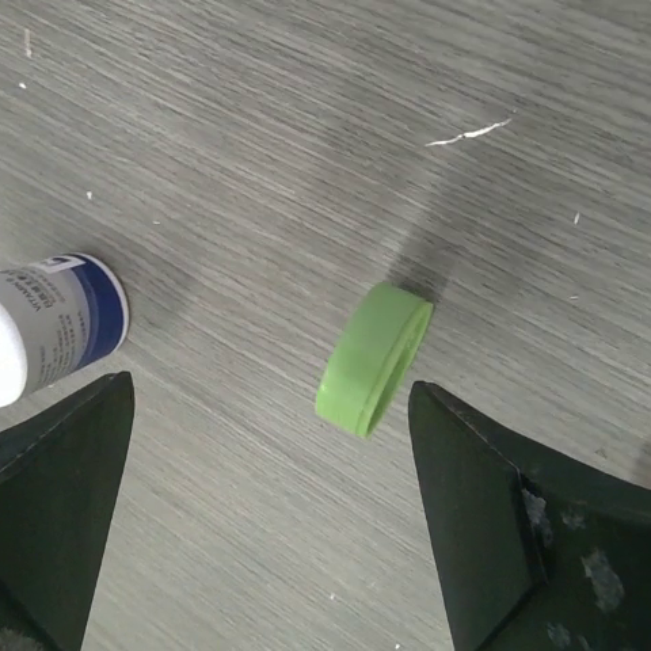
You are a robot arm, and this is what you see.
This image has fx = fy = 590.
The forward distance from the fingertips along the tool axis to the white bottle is 48 mm.
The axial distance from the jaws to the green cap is 19 mm.
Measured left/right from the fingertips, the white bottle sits 96 mm left.
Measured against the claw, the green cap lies right.
